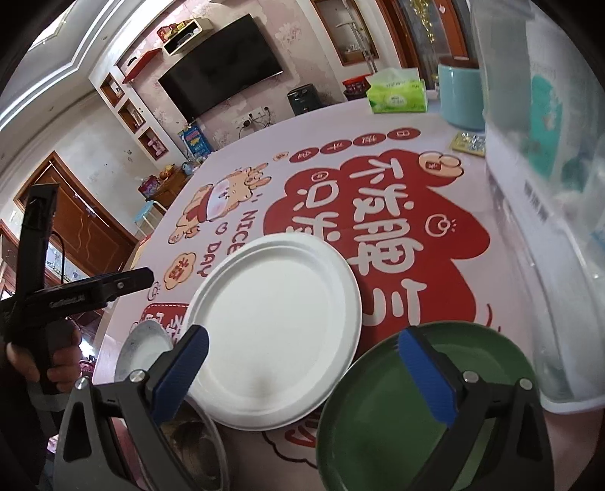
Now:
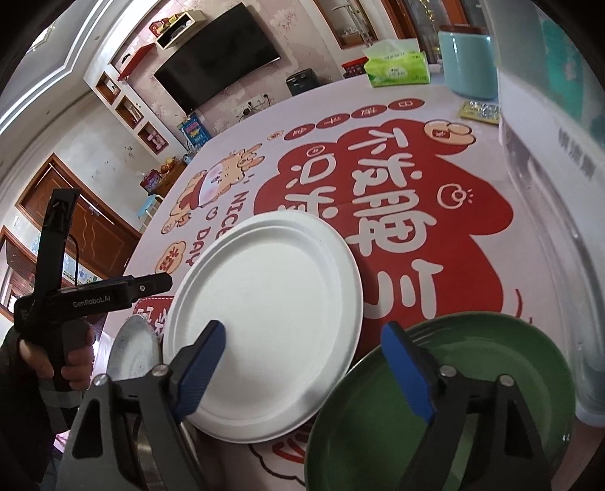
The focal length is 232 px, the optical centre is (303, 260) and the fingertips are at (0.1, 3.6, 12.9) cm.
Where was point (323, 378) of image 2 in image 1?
[329, 373]
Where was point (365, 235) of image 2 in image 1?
[363, 257]
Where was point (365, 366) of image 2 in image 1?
[363, 362]
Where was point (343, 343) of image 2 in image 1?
[346, 346]
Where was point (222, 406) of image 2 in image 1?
[235, 400]
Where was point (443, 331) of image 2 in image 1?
[430, 334]
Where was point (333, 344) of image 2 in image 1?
[337, 347]
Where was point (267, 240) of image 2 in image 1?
[277, 258]
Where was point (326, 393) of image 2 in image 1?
[331, 385]
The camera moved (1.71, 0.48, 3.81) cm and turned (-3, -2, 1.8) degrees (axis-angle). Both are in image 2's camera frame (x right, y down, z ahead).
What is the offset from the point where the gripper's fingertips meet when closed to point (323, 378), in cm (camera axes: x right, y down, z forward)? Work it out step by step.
Match in image 1: (329, 373)
Lens distortion: small
Corrected for the turn = (329, 373) rotated by (3, 2, -1.8) degrees = (340, 358)
Shift in y = 358 − 378 = -20 px
Pixels from centre = 358 − 260 = 98 px
Depth = (focal length × move down − pixels from centre × move ahead) / shift = (232 × 0.48 − 98 × 3.81) / (-20) = (111.36 − 373.38) / (-20) = -262.02 / (-20) = 13.1 cm
Right of the camera ≈ 1.2 cm
Down from the camera ≈ 7.4 cm
From the fingertips = (right, down, depth) − fingertips = (1.2, 7.4, 13.1) − (0.1, 3.6, 12.9) = (1.1, 3.8, 0.2) cm
Between the fingers? no
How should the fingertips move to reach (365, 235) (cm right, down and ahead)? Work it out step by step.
Match in image 1: (363, 257)
Lens distortion: small
Corrected for the turn = (363, 257) rotated by (3, 2, -1.8) degrees = (372, 243)
Shift in y = 243 − 235 = 8 px, too small to triangulate
Depth by eye ≈ 19.8 cm
Right of the camera = (x − centre x) × depth / focal length = (365 − 303) × 19.8 / 232 = 5.3 cm
Down from the camera = (y − centre y) × depth / focal length = (235 − 260) × 19.8 / 232 = -2.1 cm
From the fingertips = (right, down, depth) − fingertips = (5.3, -2.1, 19.8) − (0.1, 3.6, 12.9) = (5.2, -5.7, 6.9) cm
Between the fingers? no
